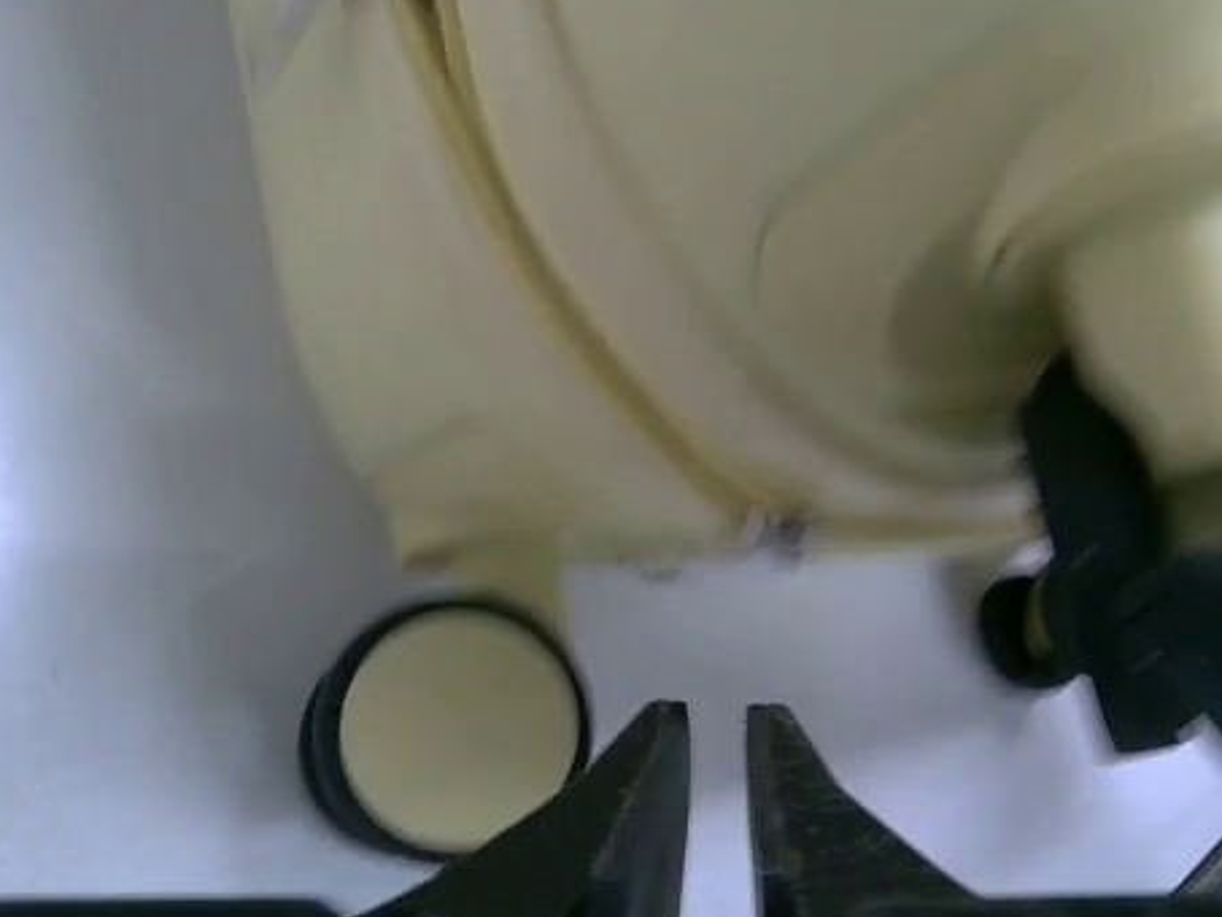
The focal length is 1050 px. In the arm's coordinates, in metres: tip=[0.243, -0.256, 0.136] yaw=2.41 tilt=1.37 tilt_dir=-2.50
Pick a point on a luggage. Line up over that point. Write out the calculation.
Luggage: at (775, 217)
Spot straight below the gripper: (356, 828)
Gap right in the picture ≈ -0.015 m (measured parallel to the ground, though from here the point appears right of the landing spot)
Gap up in the picture ≈ 0.065 m
Picture right, in the arm's axes = (cos(yaw), sin(yaw)) = (cos(2.41), sin(2.41)) = (-0.744, 0.668)
Picture up, in the arm's axes = (-sin(yaw), cos(yaw)) = (-0.668, -0.744)
Move = gap right × picture right + gap up × picture up = -0.015 × (-0.744, 0.668) + 0.065 × (-0.668, -0.744) = (-0.032, -0.058) m
New position = tip + move = (0.243, -0.256) + (-0.032, -0.058) = (0.211, -0.314) m
Length of the move = √((-0.032)² + (-0.058)²) = 0.066 m
Already lined up (within 0.02 m)? 0.066 ≥ 0.02, so no
